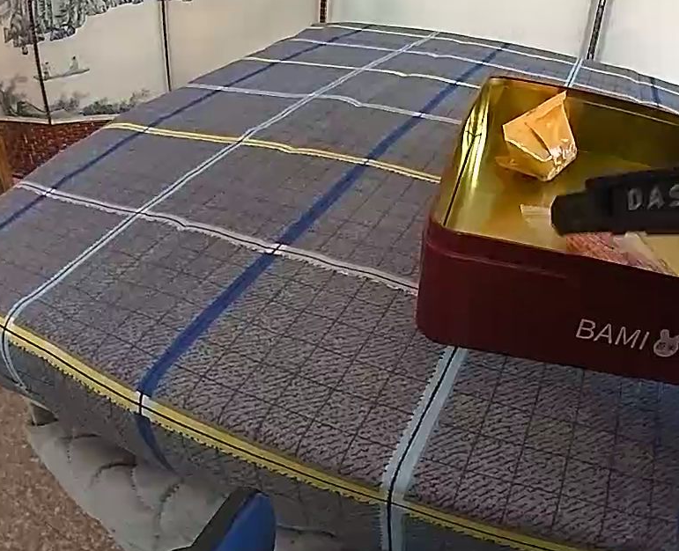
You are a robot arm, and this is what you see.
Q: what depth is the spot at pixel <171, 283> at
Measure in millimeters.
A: 262 millimeters or so.
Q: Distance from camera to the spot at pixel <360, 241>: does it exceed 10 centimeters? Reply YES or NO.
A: YES.
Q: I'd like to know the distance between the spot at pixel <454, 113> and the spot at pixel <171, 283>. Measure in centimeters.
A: The distance is about 29.3 centimeters.
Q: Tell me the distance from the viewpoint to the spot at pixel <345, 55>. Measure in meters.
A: I'd estimate 0.620 meters.
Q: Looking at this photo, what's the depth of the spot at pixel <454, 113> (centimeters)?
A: About 44.6 centimeters.
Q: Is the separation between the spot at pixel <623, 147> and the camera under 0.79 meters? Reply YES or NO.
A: YES.
